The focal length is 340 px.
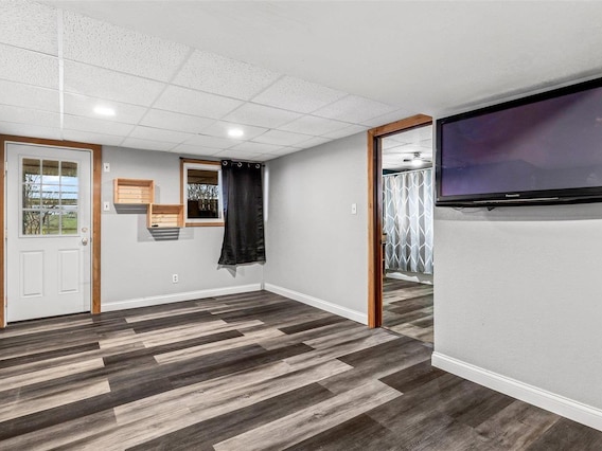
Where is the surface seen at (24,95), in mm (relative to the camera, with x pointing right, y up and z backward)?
(-2239, 1053, -2655)

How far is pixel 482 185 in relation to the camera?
2486 millimetres

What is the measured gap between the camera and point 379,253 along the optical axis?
3.96 m

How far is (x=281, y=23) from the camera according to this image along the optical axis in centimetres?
156

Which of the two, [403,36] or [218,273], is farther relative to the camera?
[218,273]

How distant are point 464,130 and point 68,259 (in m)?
4.69

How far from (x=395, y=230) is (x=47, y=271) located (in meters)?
5.95

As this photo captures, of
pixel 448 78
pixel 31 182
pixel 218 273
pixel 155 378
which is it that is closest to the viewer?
pixel 448 78

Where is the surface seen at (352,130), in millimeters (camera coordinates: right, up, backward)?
(587, 1092, -3926)

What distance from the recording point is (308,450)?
1839 mm

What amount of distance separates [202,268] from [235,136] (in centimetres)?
228

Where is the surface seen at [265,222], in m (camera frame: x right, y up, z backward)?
(-0.62, 0.05, -5.86)

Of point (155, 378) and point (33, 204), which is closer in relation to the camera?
point (155, 378)

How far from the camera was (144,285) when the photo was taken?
15.6ft

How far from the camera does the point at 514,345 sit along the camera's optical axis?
8.06ft

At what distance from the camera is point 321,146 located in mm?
4644

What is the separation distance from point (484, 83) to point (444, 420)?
215cm

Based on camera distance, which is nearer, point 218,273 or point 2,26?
point 2,26

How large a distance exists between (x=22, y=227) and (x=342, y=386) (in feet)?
13.6

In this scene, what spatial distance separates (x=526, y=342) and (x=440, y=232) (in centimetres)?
98

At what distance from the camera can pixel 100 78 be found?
7.82 feet

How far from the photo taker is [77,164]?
4.34 m

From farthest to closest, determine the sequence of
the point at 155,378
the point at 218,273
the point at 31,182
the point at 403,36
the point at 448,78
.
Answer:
1. the point at 218,273
2. the point at 31,182
3. the point at 155,378
4. the point at 448,78
5. the point at 403,36
